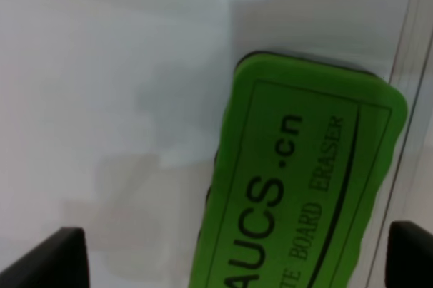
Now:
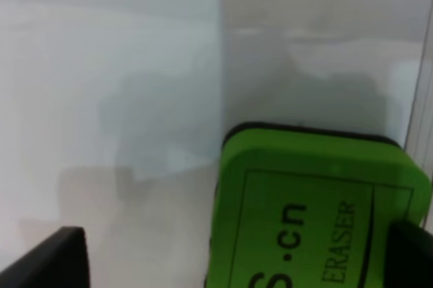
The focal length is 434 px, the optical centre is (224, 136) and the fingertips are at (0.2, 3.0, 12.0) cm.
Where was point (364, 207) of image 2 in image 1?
[350, 122]
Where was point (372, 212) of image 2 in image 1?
[356, 128]
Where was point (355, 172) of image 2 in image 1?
[345, 91]
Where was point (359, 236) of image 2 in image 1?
[344, 149]
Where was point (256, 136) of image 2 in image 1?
[265, 55]
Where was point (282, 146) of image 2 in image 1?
[286, 64]
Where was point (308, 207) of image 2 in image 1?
[303, 118]
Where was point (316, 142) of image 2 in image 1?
[314, 66]
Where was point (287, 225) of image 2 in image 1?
[284, 134]
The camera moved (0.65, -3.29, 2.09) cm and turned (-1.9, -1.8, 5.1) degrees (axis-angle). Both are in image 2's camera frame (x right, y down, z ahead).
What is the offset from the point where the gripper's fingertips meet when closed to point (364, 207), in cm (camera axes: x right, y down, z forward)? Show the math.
In image 1: (350, 122)
Lens distortion: small
Corrected for the turn = (350, 122) rotated by (1.9, 1.8, -5.1) degrees = (363, 95)
Parallax in y = 95 − 207 = -112 px
Pixels from centre = 95 − 136 = -41 px
Depth = (focal length × move down − pixels from centre × move ahead) ÷ parallax = (434 × (-3.29) − (-41) × 2.09) ÷ (-112) = (-1427.86 − (-85.69)) ÷ (-112) = -1342.17 ÷ (-112) = 12.0 cm
Right of the camera = (x − centre x) × depth ÷ focal length = (364 − 224) × 12.0 ÷ 434 = 3.9 cm
Down from the camera = (y − centre y) × depth ÷ focal length = (207 − 136) × 12.0 ÷ 434 = 2.0 cm
From the fingertips = (right, down, depth) − fingertips = (3.9, 2.0, 12.0) − (0.2, 3.0, 12.0) = (3.7, -1.0, 0.0) cm
Between the fingers? maybe
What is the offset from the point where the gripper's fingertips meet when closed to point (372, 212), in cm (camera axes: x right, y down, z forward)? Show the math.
In image 1: (356, 128)
Lens distortion: small
Corrected for the turn = (356, 128) rotated by (1.9, 1.8, -5.1) degrees = (369, 101)
Parallax in y = 101 − 212 = -111 px
Pixels from centre = 101 − 136 = -35 px
Depth = (focal length × move down − pixels from centre × move ahead) ÷ parallax = (434 × (-3.29) − (-35) × 2.09) ÷ (-111) = (-1427.86 − (-73.15)) ÷ (-111) = -1354.71 ÷ (-111) = 12.2 cm
Right of the camera = (x − centre x) × depth ÷ focal length = (372 − 224) × 12.2 ÷ 434 = 4.2 cm
Down from the camera = (y − centre y) × depth ÷ focal length = (212 − 136) × 12.2 ÷ 434 = 2.1 cm
From the fingertips = (right, down, depth) − fingertips = (4.2, 2.1, 12.2) − (0.2, 3.0, 12.0) = (4.0, -0.9, 0.2) cm
Between the fingers? maybe
